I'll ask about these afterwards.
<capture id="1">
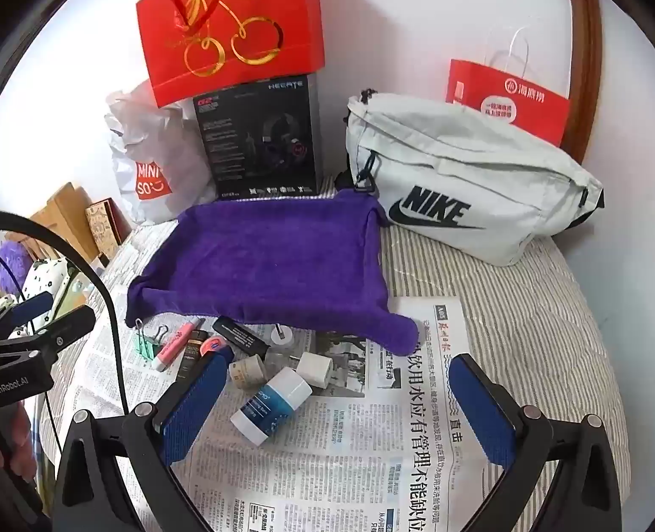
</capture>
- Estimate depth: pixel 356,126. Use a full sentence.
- Relative to the camera, pixel 356,126 sits at a depth of 340 mm.
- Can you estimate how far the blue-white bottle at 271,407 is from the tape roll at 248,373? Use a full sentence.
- The straight-line distance between the tape roll at 248,373 and the blue-white bottle at 271,407 is 46 mm.
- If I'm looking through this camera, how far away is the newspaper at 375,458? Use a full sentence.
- Relative to the camera, the newspaper at 375,458 sits at a depth of 176 mm.
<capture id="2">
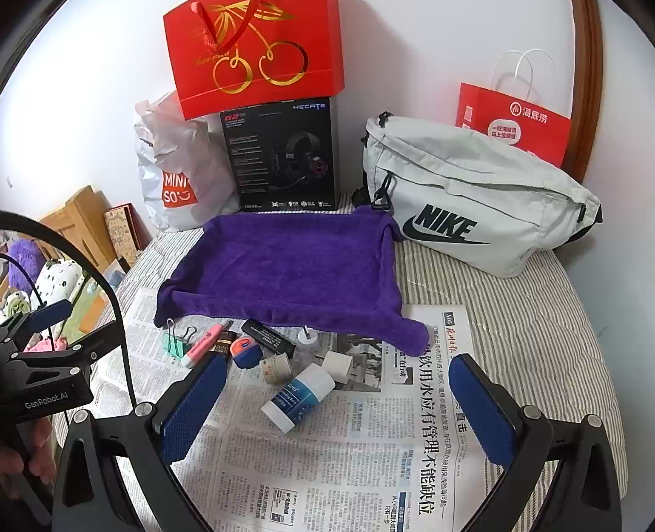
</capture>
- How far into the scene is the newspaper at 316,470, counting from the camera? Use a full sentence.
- Along the camera's viewing axis, the newspaper at 316,470 is 193 mm out.
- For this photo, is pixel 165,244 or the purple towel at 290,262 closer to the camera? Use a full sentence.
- From the camera's viewpoint, the closer of pixel 165,244 and the purple towel at 290,262 is the purple towel at 290,262.
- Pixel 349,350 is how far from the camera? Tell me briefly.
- From the lens, pixel 349,350 is about 298 mm away.
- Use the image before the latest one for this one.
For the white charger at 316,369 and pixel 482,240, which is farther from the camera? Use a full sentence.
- Of the white charger at 316,369 and pixel 482,240, the one with the larger depth is pixel 482,240.
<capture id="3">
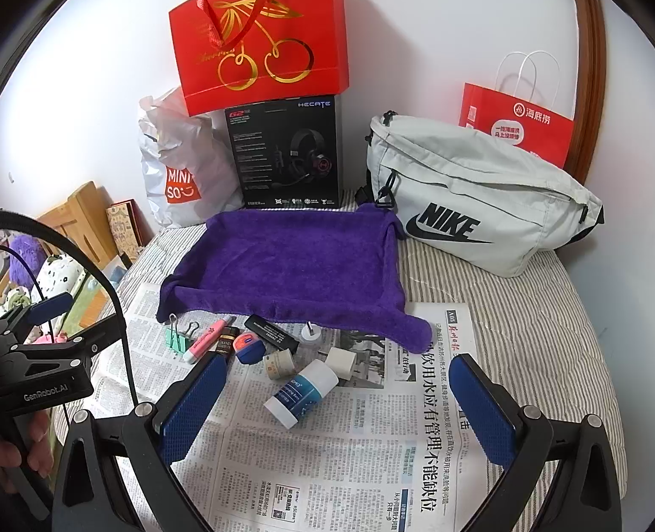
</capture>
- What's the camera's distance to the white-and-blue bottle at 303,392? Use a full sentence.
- The distance between the lens and the white-and-blue bottle at 303,392 is 228 mm.
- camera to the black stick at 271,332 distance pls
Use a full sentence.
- In camera coordinates, the black stick at 271,332 has a depth of 308 mm.
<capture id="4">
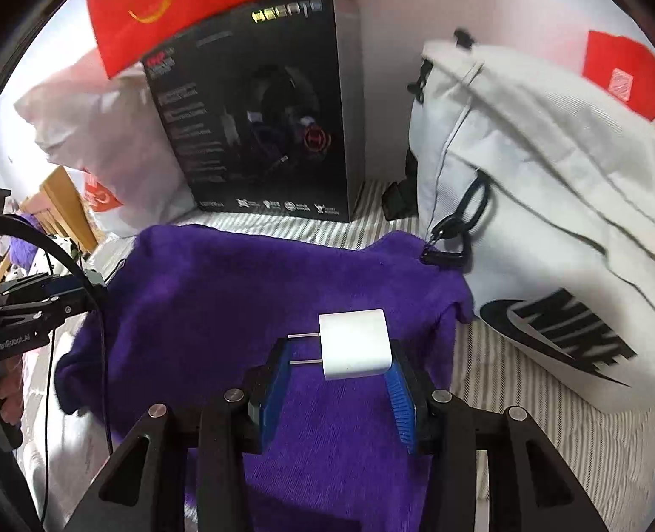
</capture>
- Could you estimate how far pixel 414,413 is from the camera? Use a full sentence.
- The estimated depth of pixel 414,413 from the camera is 64 mm.
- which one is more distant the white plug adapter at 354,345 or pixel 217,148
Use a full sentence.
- Of the white plug adapter at 354,345 and pixel 217,148, the one with the larger depth is pixel 217,148.
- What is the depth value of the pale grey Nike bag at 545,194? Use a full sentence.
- The camera is separated from the pale grey Nike bag at 545,194 by 105 mm.
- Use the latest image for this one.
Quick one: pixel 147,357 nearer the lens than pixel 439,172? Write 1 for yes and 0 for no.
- 0
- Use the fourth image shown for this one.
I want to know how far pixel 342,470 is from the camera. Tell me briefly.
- The z-distance from the camera to pixel 342,470 is 128 mm.
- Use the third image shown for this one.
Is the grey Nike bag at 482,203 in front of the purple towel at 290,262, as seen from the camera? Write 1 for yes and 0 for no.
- 1
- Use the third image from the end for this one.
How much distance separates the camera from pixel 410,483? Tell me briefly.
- Measured from the camera, pixel 410,483 is 175 mm away.
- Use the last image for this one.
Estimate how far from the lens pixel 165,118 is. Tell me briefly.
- Looking through the camera, pixel 165,118 is about 216 mm away.
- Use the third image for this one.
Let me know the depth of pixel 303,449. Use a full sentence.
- The estimated depth of pixel 303,449 from the camera is 206 mm.
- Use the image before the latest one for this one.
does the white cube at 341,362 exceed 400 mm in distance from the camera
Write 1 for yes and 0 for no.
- 0
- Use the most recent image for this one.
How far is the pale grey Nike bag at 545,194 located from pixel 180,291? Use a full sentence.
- The distance separating the pale grey Nike bag at 545,194 and pixel 180,291 is roughly 309 mm.
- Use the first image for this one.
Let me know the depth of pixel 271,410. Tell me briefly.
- In camera coordinates, pixel 271,410 has a depth of 194 mm.
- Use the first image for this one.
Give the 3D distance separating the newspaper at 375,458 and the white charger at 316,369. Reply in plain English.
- Straight-line distance, the newspaper at 375,458 to the white charger at 316,369: 100 mm.
